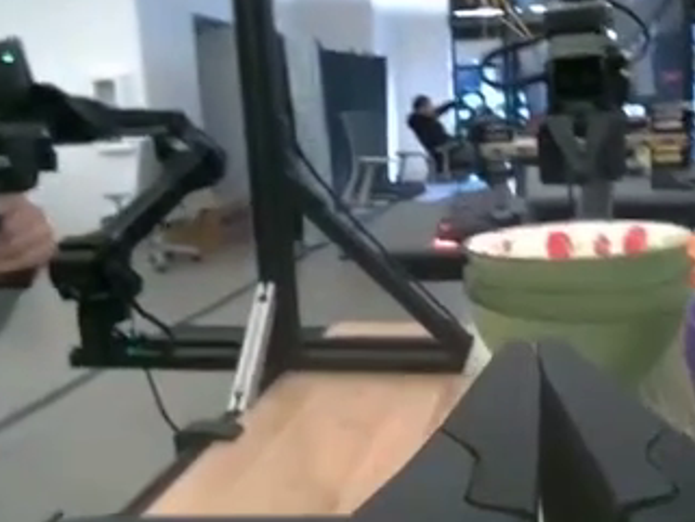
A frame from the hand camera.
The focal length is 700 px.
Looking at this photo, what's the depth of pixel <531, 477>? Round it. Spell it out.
six centimetres
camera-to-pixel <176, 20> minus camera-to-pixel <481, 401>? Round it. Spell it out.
five hundred twenty-two centimetres
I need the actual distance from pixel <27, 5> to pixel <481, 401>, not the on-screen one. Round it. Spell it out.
five hundred seventy-nine centimetres
